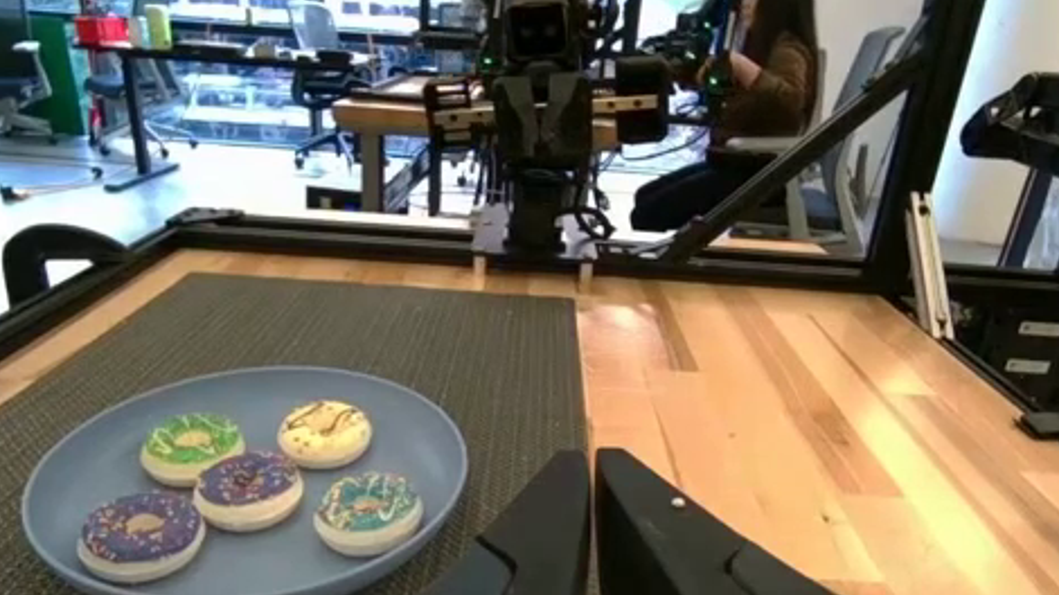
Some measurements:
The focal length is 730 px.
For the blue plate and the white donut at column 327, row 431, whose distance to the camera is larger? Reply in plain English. Between the blue plate and the white donut at column 327, row 431, the one lying at greater depth is the white donut.
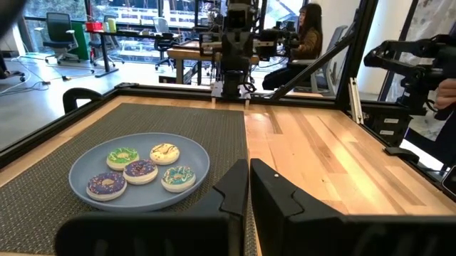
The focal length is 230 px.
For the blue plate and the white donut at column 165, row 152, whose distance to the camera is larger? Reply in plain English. Between the blue plate and the white donut at column 165, row 152, the one lying at greater depth is the white donut.
